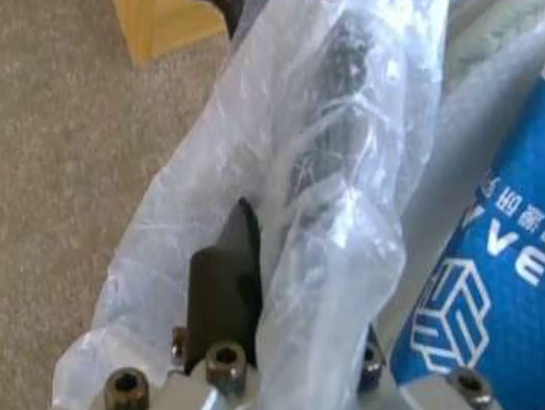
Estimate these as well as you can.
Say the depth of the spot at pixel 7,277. 0.352m
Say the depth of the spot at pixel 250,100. 0.143m
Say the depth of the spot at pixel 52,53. 0.403m
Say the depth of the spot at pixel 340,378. 0.097m
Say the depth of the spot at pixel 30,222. 0.366m
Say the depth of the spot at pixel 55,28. 0.409m
